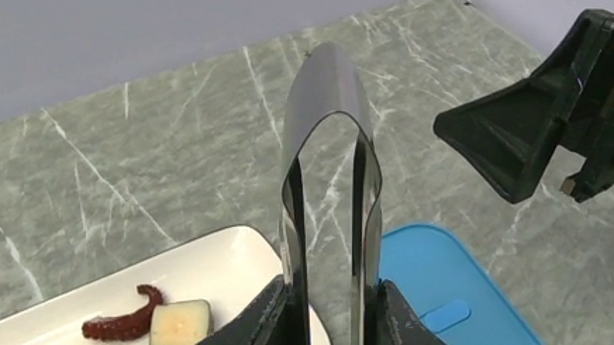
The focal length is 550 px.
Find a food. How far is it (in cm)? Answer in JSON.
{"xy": [126, 327], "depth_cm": 40.4}
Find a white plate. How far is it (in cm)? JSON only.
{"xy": [226, 266], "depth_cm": 45.2}
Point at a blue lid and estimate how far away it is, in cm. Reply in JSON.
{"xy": [454, 297], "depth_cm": 46.0}
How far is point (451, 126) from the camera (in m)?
0.328
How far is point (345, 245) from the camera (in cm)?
49.7
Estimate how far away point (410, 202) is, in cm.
53.7
